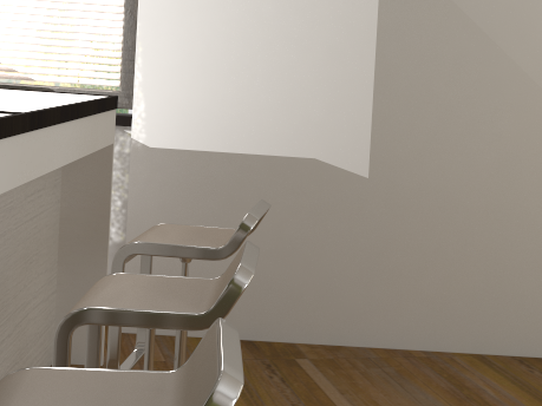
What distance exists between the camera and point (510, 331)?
16.3ft

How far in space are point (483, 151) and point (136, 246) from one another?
7.10 feet

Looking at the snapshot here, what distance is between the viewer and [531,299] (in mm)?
4939

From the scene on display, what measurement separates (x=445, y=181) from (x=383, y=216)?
0.34 m

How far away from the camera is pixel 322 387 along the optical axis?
14.2 feet

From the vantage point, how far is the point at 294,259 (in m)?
4.94

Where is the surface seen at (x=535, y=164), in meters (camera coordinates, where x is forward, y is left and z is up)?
(4.85, -1.24, 0.18)

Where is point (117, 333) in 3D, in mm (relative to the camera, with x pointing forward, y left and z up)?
(3290, 473, -403)

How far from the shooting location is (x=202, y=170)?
489 centimetres

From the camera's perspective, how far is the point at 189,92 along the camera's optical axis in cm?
484

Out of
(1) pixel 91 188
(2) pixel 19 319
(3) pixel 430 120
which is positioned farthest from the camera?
(3) pixel 430 120

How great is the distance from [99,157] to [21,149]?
1.48 m

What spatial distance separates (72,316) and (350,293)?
8.82 feet

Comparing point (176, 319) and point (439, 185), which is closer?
point (176, 319)

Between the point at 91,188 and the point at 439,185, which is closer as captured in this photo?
the point at 91,188

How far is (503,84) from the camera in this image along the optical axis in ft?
15.8

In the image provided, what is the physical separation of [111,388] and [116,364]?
1494 mm

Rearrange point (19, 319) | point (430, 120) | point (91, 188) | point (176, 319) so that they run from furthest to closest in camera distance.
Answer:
point (430, 120), point (91, 188), point (19, 319), point (176, 319)

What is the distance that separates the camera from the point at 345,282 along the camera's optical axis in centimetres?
495

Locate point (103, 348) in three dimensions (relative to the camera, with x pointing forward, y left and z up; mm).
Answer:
(4463, 700, -610)

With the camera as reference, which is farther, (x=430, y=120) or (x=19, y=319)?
(x=430, y=120)

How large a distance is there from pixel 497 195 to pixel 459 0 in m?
0.93

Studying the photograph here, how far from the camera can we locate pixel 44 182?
4.06 metres
